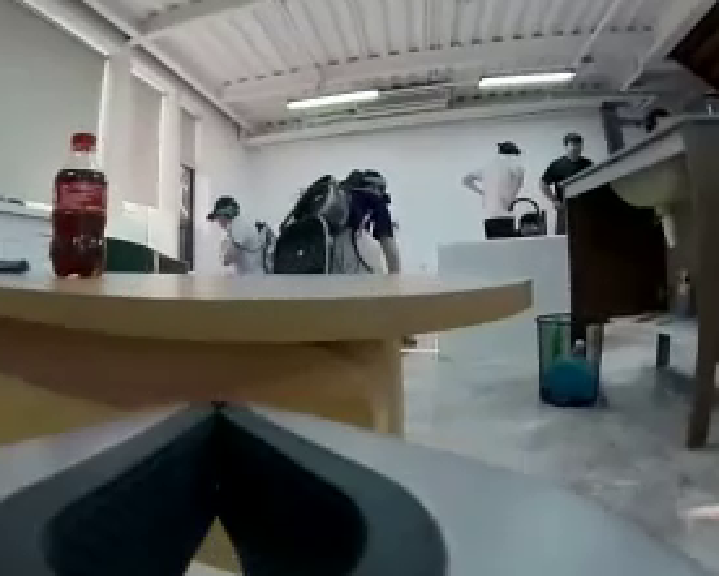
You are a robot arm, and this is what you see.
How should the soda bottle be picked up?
Upright, gently, without squeezing hard
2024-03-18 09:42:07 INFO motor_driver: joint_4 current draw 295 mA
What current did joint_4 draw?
Joint_4 drew 295 mA.
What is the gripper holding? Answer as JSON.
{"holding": null}
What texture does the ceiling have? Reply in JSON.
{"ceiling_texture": "corrugated, ridged"}
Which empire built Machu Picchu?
Machu Picchu was built by the Inca Empire.
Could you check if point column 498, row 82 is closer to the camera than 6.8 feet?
nope
